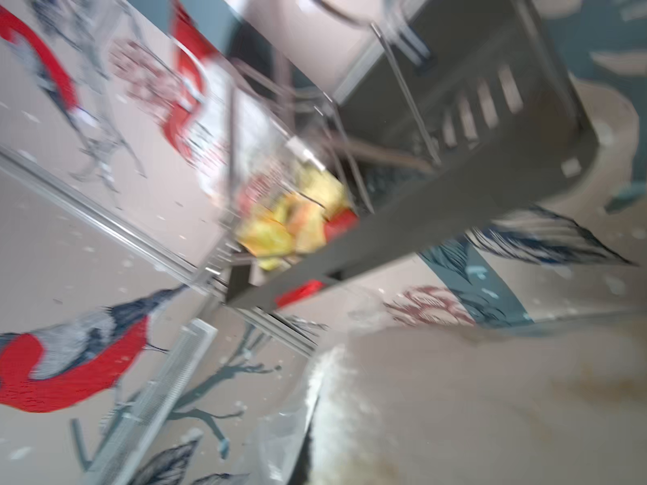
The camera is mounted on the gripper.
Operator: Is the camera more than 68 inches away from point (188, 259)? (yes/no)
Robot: No
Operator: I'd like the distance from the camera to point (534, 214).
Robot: 324 millimetres
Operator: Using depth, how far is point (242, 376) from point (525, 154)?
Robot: 831 millimetres
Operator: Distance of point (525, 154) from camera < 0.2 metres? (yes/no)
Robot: Yes
